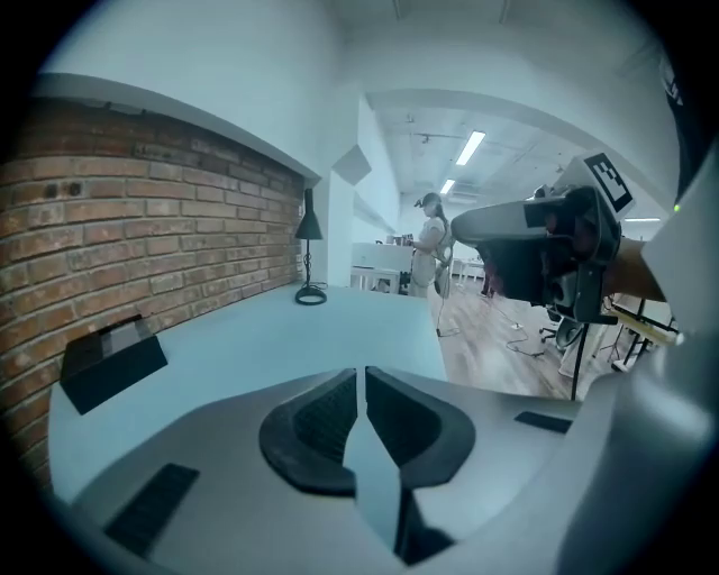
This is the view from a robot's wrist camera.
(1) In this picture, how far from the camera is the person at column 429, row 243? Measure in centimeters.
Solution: 148.8 cm
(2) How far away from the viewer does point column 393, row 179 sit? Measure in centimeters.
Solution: 378.2 cm
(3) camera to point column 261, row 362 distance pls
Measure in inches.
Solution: 13.4 in
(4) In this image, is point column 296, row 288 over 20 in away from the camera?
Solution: yes
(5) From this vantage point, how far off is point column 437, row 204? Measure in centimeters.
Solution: 149.1 cm
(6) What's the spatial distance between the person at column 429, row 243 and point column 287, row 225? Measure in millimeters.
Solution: 1216 mm
